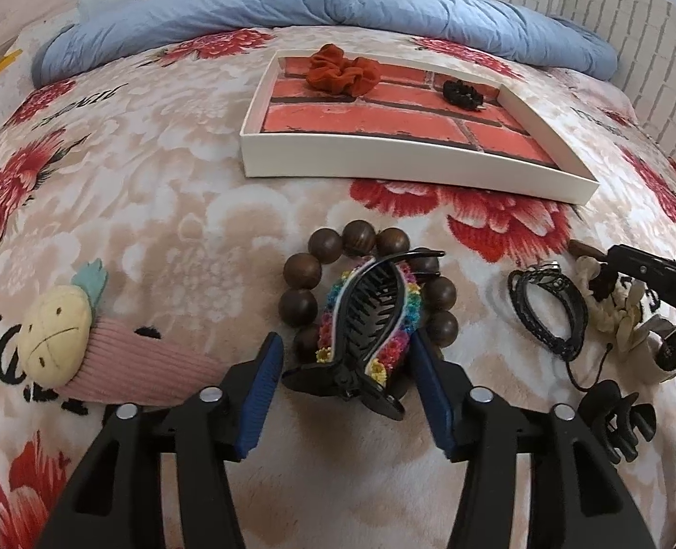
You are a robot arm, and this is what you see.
**Question:** Estimate the camera's range to the rolled blue quilt at (326, 10).
A. 86.9 cm
B. 51.7 cm
**Answer:** B. 51.7 cm

**Question:** How long would a straight line from the black scrunchie at (463, 91) to the rolled blue quilt at (326, 10) be?
A. 91.8 cm
B. 49.3 cm
C. 26.5 cm
**Answer:** B. 49.3 cm

**Question:** What is the direct line distance between the brick-print floor at (377, 124) and the orange scrunchie at (343, 72)?
A. 15.1 cm
B. 8.8 cm
**Answer:** B. 8.8 cm

**Question:** So how far away from us is the black scrunchie at (463, 91) in this picture?
A. 16.5 cm
B. 32.3 cm
**Answer:** B. 32.3 cm

**Question:** Compute the depth of the point at (510, 353) in camera coordinates.
A. 3.6 cm
B. 7.1 cm
C. 13.9 cm
D. 27.3 cm
**Answer:** C. 13.9 cm

**Question:** Can you tell how far the point at (424, 477) is from the camera?
A. 4.8 cm
B. 10.4 cm
C. 22.7 cm
D. 2.2 cm
**Answer:** B. 10.4 cm

**Question:** Is it the brick-print floor at (377, 124) or the point at (175, 176) that's farther from the camera?
A. the point at (175, 176)
B. the brick-print floor at (377, 124)
**Answer:** B. the brick-print floor at (377, 124)

**Question:** Not the pixel distance, the real one: how far is the point at (175, 176) from the point at (126, 179)?
A. 5.2 cm
B. 10.6 cm
C. 2.5 cm
**Answer:** A. 5.2 cm

